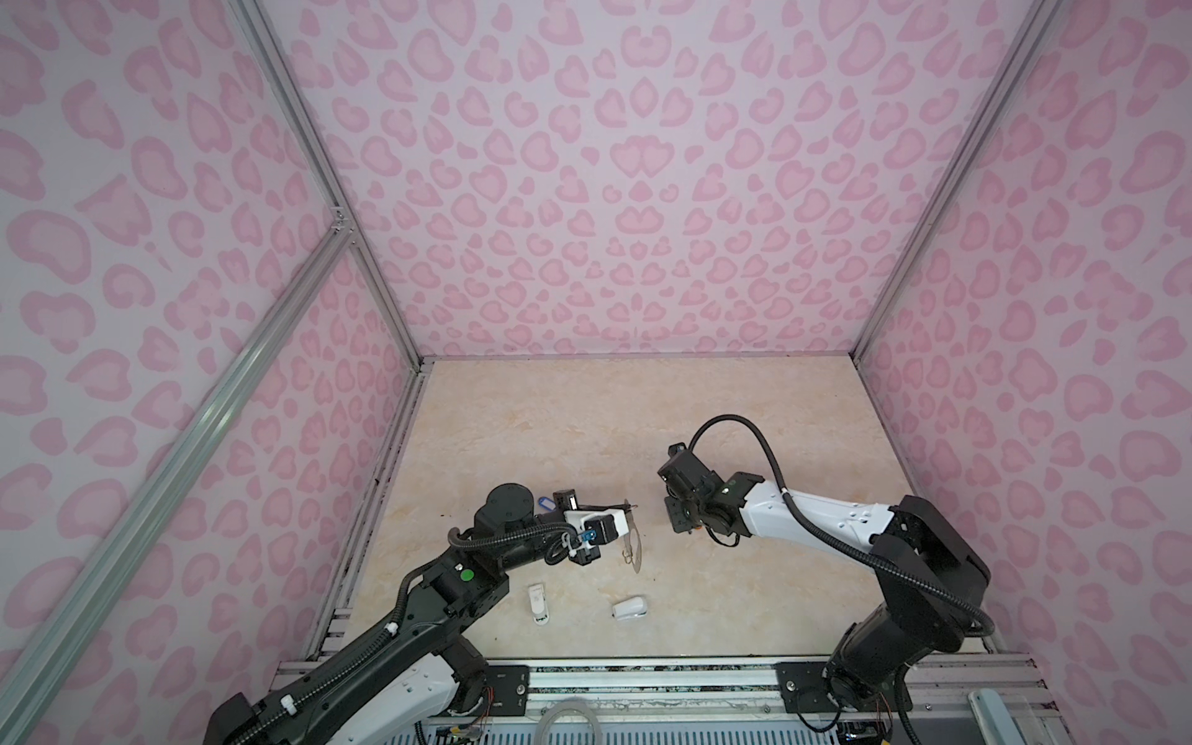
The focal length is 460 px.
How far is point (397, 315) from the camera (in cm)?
113.1
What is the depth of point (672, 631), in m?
0.810
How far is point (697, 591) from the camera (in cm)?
85.5
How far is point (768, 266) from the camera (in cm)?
105.9
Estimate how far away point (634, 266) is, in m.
1.056
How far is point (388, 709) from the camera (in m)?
0.547
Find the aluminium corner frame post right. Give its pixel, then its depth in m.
(1042, 11), 0.692 m
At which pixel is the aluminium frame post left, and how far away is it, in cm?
(282, 72), 74.0 cm
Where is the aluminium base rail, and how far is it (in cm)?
(629, 690), 76.3 cm
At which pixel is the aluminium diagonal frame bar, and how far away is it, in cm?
(215, 398), 63.7 cm
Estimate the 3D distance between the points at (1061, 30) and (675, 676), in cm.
115.9
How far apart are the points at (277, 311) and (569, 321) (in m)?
0.605
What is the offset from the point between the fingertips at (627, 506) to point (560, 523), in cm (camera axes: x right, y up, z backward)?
-9.3, -0.7, 7.1
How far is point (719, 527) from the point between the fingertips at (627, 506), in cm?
13.6
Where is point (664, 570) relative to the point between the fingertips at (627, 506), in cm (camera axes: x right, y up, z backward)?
7.5, -16.5, -18.2
